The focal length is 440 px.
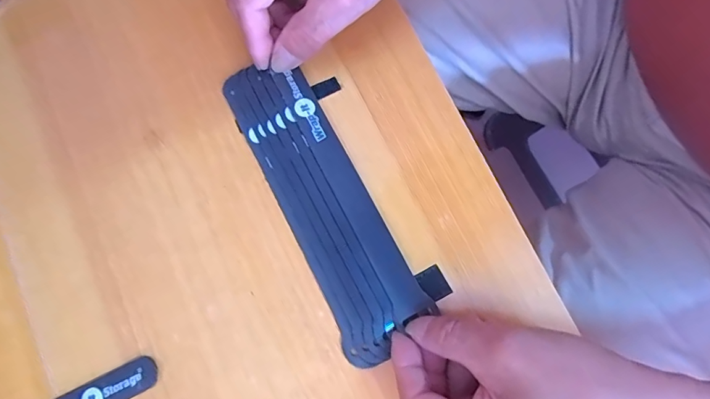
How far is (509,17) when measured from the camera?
34.5cm

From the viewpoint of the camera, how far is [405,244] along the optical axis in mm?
272

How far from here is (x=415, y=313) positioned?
0.844ft

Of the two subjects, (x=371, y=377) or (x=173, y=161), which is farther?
(x=173, y=161)

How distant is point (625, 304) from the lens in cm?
28.8

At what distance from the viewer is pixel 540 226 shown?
0.371 metres

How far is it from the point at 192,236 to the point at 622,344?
0.282 meters

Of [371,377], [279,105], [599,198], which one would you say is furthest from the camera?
[599,198]

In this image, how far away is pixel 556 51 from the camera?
1.201 feet

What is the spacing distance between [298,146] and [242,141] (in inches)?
1.50

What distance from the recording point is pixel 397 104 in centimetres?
28.6

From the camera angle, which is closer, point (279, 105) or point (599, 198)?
point (279, 105)

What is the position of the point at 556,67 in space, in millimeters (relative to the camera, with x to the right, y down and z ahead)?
(172, -112, 377)

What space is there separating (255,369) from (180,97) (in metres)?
0.180

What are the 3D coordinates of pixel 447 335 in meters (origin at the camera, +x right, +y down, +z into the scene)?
(0.047, 0.069, 0.226)

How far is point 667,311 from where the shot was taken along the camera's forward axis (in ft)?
0.942

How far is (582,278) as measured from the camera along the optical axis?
0.308m

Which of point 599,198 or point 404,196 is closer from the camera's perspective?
point 404,196

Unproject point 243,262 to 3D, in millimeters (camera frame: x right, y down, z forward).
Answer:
(-69, 39, 273)

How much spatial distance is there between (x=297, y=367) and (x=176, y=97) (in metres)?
0.189

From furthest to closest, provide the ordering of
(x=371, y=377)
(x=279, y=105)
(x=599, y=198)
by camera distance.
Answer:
(x=599, y=198)
(x=279, y=105)
(x=371, y=377)

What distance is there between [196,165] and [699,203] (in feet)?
1.172

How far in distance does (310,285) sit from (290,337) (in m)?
0.033
